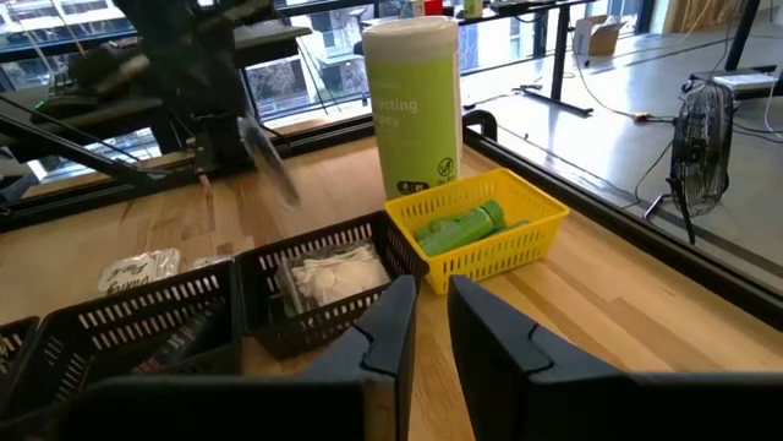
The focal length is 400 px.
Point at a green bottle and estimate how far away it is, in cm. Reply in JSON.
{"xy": [463, 232], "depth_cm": 38.5}
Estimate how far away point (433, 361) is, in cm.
31.7
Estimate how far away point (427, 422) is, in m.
0.276
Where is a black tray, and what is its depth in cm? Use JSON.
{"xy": [289, 336], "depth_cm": 31.3}
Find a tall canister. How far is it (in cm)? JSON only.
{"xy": [411, 61], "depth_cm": 40.4}
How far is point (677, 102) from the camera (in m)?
3.016
